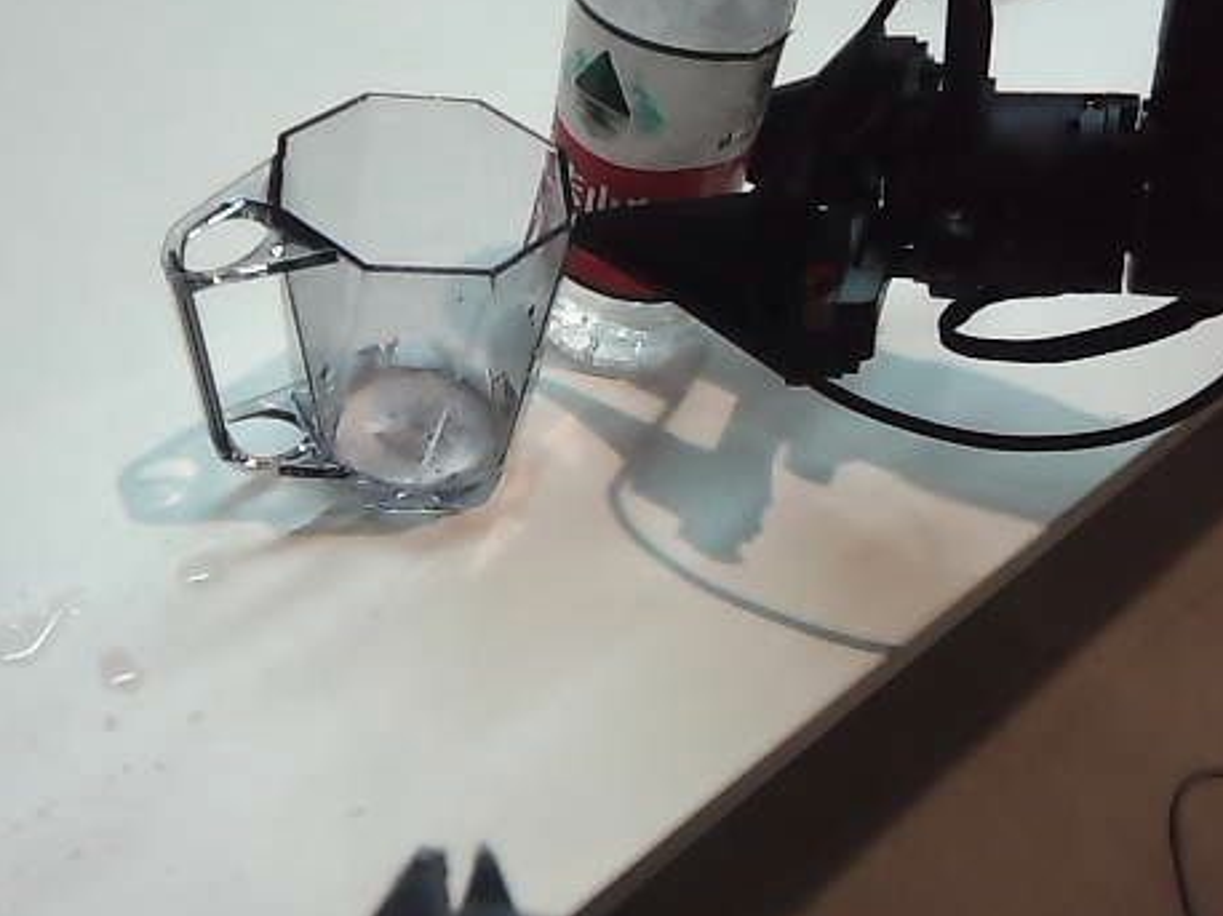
How wide is the mug at 409,212, for grasping purposes, in inches?
Answer: About 3.9 inches.
What's the z-distance of the mug at 409,212 from the camera, in inches?
Answer: About 13.9 inches.
